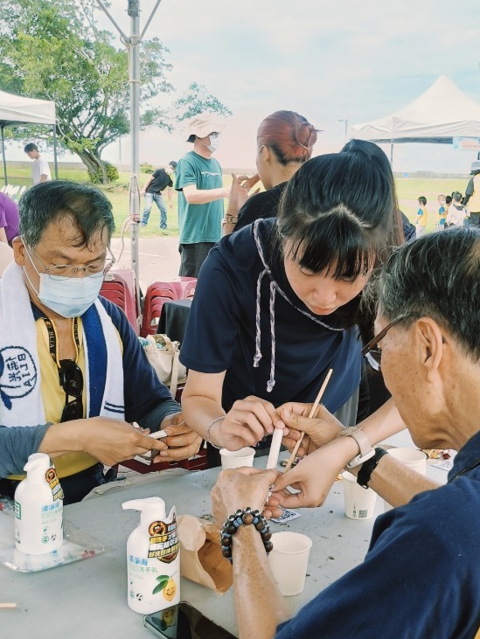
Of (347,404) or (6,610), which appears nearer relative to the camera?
(6,610)

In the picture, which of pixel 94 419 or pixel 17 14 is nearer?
pixel 94 419

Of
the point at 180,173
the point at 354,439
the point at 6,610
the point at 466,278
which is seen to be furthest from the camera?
the point at 180,173

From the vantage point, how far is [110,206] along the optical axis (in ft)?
7.11

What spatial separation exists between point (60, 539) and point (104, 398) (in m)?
0.70

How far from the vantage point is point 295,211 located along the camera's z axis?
1.83m

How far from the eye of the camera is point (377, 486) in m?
1.63

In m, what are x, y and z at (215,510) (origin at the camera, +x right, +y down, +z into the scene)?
(-0.05, 0.40, 1.53)

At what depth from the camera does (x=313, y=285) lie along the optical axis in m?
1.88

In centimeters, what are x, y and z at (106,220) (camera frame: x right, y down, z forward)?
(-37, -27, 209)

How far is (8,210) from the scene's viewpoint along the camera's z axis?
5358 mm

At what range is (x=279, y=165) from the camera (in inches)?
159

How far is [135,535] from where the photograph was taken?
1306mm

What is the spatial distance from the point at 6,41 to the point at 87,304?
26463 mm

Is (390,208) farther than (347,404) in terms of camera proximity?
No

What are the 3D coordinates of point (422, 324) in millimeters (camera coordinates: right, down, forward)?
(260, 8, 1028)

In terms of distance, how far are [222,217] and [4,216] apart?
2.56 metres

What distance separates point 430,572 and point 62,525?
0.99 meters

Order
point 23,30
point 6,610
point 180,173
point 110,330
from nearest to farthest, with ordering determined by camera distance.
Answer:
point 6,610 < point 110,330 < point 180,173 < point 23,30

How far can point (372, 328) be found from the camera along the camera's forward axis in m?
2.16

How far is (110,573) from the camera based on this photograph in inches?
56.3

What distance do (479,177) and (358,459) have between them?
13.4 meters

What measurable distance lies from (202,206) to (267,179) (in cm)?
263
